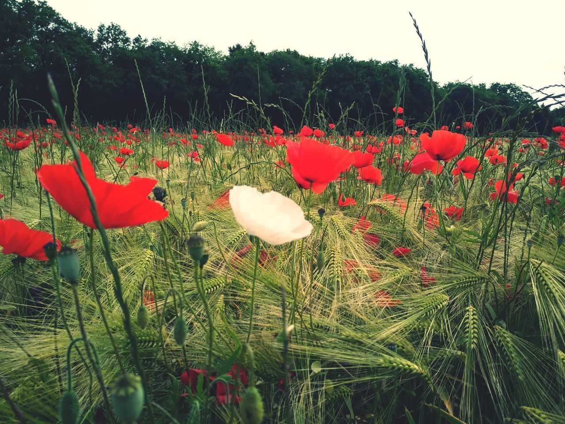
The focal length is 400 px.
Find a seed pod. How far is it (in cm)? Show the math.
Location: (69, 264)
Endpoints: (65, 247), (73, 283)
Size in the image = √((73 - 65)² + (283 - 247)²) = 37 px
Actual size ≈ 1.9 cm
Distance = focal length × actual size / size in the image = 400 × 1.9 / 37 = 20.5 cm
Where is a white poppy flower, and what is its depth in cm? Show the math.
Location: (268, 215)
Endpoints: (229, 197), (308, 234)
Size in the image = √((308 - 229)² + (234 - 197)²) = 87 px
Actual size ≈ 5.9 cm
Distance = focal length × actual size / size in the image = 400 × 5.9 / 87 = 27.1 cm
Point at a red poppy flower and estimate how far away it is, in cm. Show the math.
Location: (105, 196)
Endpoints: (37, 177), (167, 215)
Size in the image = √((167 - 37)² + (215 - 177)²) = 135 px
Actual size ≈ 7.7 cm
Distance = focal length × actual size / size in the image = 400 × 7.7 / 135 = 22.8 cm
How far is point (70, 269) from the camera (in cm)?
20.6
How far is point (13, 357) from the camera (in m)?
0.313
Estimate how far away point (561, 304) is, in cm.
35.8
